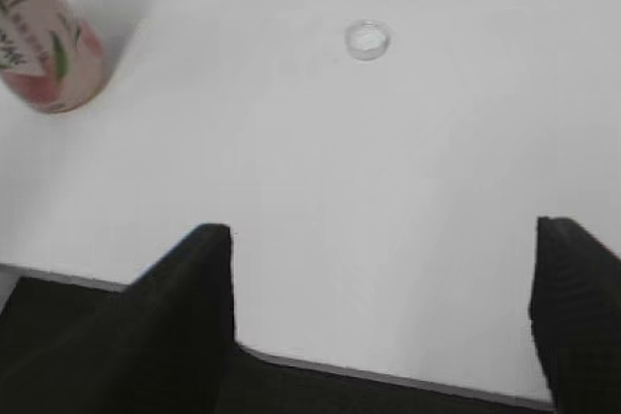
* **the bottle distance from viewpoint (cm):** 39.6
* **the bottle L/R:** left
